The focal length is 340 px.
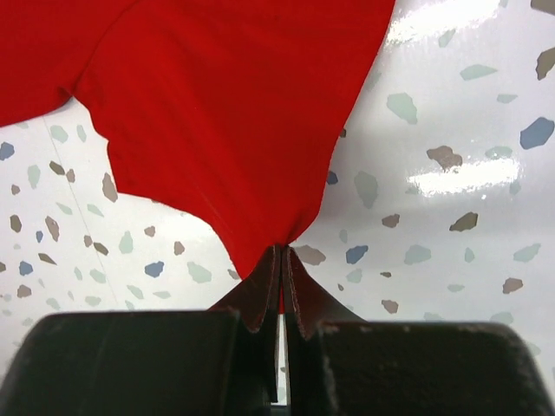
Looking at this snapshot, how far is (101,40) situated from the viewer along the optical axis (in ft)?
0.682

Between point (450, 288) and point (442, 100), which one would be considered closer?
point (442, 100)

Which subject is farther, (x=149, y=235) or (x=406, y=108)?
(x=149, y=235)

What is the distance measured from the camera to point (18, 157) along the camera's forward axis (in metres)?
0.256

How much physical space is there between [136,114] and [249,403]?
8.12 inches

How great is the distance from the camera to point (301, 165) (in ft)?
0.635

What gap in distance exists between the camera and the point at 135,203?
0.239m

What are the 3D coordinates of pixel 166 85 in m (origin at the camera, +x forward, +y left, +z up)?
(0.203, 0.070, 0.077)

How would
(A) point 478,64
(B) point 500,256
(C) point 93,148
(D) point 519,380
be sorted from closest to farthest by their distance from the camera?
(D) point 519,380
(A) point 478,64
(B) point 500,256
(C) point 93,148

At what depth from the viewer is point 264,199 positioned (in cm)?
20.5

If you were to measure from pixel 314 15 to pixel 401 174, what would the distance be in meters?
0.093

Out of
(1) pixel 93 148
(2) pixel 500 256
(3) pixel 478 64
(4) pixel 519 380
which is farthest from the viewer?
(1) pixel 93 148

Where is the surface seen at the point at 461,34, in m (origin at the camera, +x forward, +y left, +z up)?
(0.157, -0.083, 0.083)

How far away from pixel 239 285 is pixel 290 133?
4.46 inches

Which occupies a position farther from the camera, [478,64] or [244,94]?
[244,94]

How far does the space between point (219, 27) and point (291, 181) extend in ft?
0.304

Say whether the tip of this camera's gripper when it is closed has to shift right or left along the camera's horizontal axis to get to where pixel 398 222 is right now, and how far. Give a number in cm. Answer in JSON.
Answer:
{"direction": "right", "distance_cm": 6.6}

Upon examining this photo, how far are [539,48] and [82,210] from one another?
29.4cm

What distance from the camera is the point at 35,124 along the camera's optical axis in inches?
9.51

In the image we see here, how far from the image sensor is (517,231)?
0.177 metres

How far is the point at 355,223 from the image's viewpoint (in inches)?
7.86

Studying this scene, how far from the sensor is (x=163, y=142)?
21.6 centimetres

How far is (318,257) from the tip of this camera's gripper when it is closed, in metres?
0.068

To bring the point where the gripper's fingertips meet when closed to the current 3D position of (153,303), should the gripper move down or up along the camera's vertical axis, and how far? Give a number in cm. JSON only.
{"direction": "down", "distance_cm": 5.2}

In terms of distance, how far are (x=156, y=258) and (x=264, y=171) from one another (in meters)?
0.111

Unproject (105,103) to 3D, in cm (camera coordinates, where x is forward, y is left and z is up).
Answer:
(21.9, 11.6, 7.1)

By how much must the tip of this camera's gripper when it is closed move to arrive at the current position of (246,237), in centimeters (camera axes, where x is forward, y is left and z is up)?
(6.8, 2.3, 0.2)
